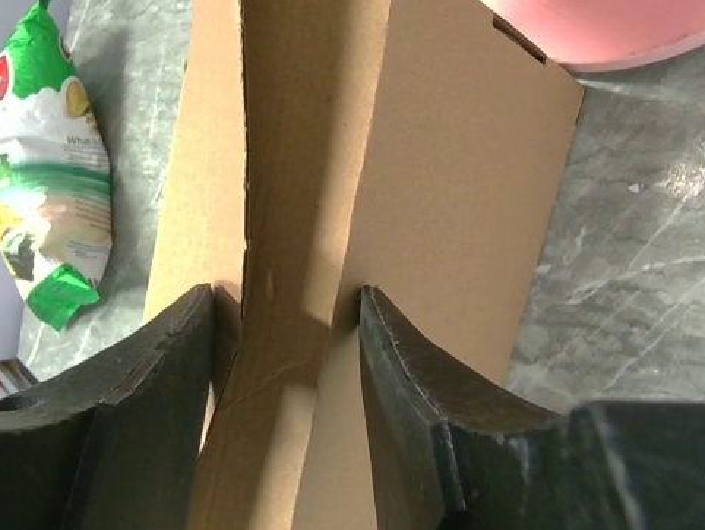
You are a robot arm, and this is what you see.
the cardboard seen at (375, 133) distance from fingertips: 48 millimeters
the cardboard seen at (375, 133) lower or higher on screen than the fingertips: higher
